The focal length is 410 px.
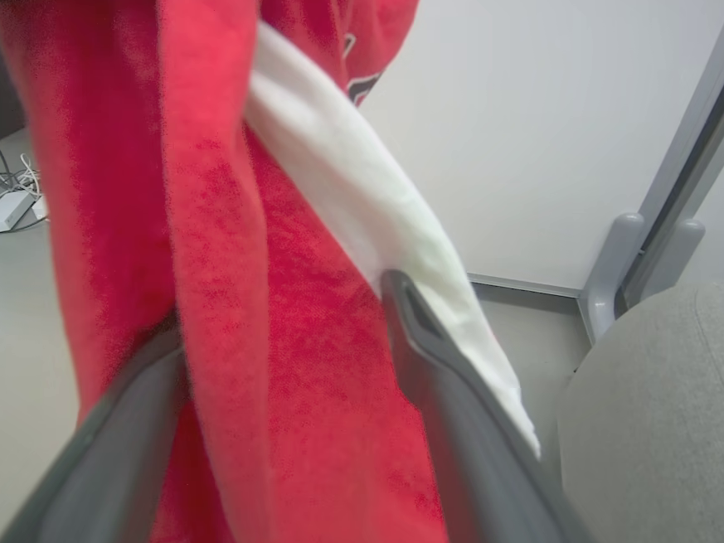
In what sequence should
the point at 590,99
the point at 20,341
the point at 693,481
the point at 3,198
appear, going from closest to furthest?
the point at 693,481 → the point at 590,99 → the point at 20,341 → the point at 3,198

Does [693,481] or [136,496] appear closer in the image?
[136,496]

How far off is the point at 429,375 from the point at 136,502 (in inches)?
2.10

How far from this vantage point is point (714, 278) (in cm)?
69.1

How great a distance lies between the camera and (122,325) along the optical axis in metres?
0.072

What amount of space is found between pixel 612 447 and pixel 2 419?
836mm

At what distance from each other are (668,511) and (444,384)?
319 millimetres

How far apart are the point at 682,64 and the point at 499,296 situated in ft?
1.536

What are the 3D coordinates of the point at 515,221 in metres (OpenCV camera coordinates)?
(0.247, -0.082, 0.697)

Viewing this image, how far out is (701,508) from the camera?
270mm

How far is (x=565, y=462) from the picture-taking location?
0.461m

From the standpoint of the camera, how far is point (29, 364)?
0.669 m

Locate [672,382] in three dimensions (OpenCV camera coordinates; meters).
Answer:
(0.238, 0.085, 0.340)

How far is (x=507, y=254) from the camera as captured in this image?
0.742m

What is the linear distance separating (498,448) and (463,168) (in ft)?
2.082

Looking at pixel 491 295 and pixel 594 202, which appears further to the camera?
pixel 491 295

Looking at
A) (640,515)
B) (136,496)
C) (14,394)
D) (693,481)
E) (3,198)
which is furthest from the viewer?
(3,198)

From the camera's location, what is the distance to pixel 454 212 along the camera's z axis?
2.322 feet

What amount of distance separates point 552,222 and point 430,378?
2.236 ft

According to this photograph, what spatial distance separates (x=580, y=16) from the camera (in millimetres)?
503

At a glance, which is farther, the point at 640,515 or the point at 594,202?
the point at 594,202

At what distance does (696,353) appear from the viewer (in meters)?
0.340

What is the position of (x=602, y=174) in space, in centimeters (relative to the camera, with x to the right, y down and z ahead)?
(34.3, -14.0, 62.1)
